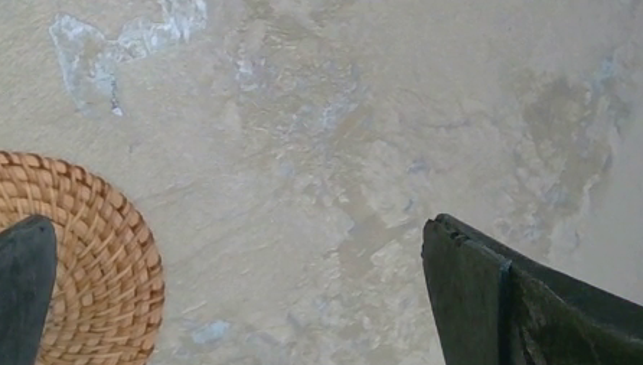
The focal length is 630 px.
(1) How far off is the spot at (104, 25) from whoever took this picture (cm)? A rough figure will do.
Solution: 20
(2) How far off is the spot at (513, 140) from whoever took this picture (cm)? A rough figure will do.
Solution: 32
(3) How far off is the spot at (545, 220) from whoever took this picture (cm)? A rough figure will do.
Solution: 35
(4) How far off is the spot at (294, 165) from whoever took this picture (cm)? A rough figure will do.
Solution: 25
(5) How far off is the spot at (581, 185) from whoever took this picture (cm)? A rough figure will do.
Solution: 36
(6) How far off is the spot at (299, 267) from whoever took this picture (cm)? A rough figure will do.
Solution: 26
